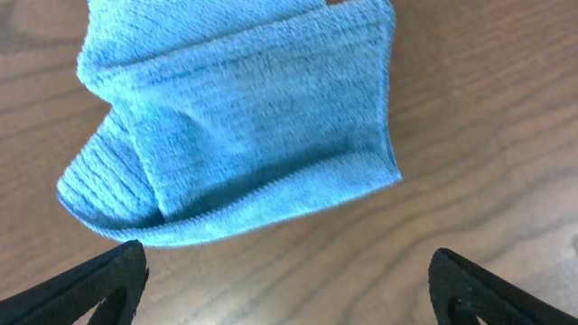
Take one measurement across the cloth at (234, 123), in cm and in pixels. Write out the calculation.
True size ≈ 16.6 cm
Opposite edges: (102, 123), (386, 123)
Apparent size = 386 − 102 = 284 px
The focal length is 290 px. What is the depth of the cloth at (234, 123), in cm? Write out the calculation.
Distance = focal length × true size / apparent size = 290 × 16.6 / 284 = 17.0 cm
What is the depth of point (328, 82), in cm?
15.6
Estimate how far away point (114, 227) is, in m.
0.159
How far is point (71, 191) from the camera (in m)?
0.162
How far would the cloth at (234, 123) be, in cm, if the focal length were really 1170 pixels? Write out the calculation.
Distance = focal length × true size / apparent size = 1170 × 16.6 / 284 = 68.4 cm
